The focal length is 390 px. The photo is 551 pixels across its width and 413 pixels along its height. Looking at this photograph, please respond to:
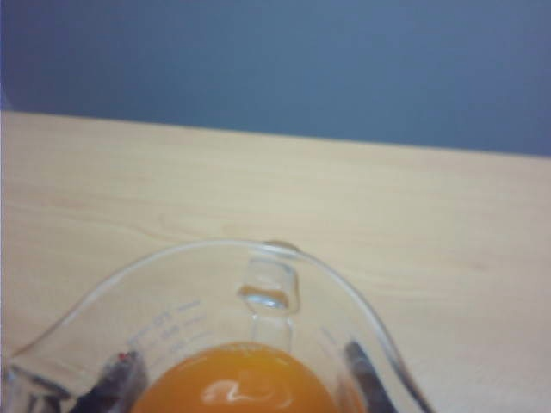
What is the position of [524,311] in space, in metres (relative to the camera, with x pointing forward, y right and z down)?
(0.276, 0.172, 0.074)

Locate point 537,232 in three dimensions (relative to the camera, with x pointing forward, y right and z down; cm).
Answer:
(34.2, 22.4, 2.4)

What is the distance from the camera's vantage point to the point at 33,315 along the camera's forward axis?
0.287 m

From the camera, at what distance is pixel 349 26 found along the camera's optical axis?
0.408 m

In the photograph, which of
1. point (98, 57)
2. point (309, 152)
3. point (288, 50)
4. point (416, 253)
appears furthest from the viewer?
point (98, 57)

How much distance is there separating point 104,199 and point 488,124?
1.370ft

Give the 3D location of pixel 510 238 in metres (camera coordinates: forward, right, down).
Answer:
(0.337, 0.197, 0.029)

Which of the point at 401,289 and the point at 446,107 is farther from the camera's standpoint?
the point at 446,107

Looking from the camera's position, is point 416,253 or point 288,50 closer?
point 416,253

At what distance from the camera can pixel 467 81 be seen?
0.408 m

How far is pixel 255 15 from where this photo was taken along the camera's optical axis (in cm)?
42.6

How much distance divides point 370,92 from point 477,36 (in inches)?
4.49

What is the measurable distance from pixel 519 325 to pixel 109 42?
0.524 meters

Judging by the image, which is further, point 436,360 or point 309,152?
point 309,152

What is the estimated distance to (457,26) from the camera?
0.382m

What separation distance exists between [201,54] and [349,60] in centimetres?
17.6

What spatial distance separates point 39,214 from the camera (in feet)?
1.273

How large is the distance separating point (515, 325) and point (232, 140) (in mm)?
364

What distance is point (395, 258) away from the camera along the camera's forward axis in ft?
1.057

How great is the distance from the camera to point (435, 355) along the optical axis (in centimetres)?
25.1

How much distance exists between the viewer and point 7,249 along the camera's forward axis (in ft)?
1.143

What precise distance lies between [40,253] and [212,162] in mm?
199

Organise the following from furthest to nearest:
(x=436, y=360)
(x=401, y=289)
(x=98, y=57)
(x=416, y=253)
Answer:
(x=98, y=57) → (x=416, y=253) → (x=401, y=289) → (x=436, y=360)
